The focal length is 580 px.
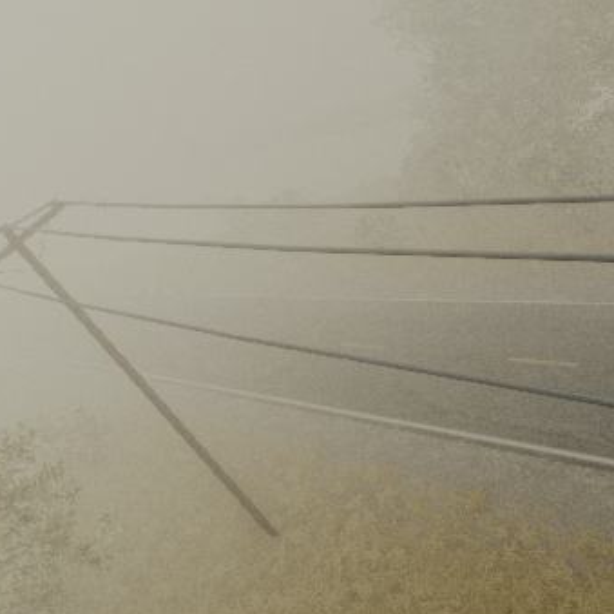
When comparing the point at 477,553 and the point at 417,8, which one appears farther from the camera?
the point at 417,8

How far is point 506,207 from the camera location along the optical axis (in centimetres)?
3109

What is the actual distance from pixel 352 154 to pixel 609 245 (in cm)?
2996

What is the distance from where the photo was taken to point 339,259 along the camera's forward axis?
110 feet

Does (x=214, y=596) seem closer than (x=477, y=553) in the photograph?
No

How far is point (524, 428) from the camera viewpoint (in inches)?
717

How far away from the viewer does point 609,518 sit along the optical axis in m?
15.1

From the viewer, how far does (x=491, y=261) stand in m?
26.6

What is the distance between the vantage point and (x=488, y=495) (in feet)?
55.4

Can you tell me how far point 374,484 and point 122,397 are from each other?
16.2m

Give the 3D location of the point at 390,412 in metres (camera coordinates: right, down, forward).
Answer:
(2.93, 3.78, 21.02)

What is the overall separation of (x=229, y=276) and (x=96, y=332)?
24.5 metres

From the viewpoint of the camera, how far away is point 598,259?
5.17 meters

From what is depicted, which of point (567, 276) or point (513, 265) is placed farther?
point (513, 265)

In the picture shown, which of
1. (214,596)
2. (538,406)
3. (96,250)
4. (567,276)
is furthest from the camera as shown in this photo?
(96,250)

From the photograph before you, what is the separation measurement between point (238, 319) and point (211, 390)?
18.7 feet

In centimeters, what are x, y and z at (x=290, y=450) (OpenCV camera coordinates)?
(-67, 534, 2154)

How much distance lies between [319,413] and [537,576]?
9860mm

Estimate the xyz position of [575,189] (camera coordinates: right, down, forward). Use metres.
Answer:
(10.38, -4.59, 23.52)

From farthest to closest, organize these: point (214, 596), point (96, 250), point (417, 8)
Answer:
1. point (96, 250)
2. point (417, 8)
3. point (214, 596)

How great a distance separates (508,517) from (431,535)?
2098 mm

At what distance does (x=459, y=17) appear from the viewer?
24.4 m
